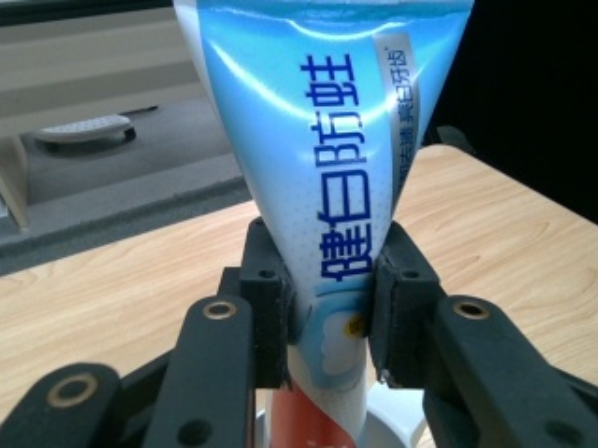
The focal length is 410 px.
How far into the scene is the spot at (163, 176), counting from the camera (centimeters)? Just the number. 166
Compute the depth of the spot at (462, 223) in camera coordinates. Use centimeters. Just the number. 42
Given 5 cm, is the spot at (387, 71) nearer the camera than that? no
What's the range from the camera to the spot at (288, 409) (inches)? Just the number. 4
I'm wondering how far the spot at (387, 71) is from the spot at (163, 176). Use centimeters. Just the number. 170
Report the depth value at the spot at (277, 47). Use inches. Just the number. 3
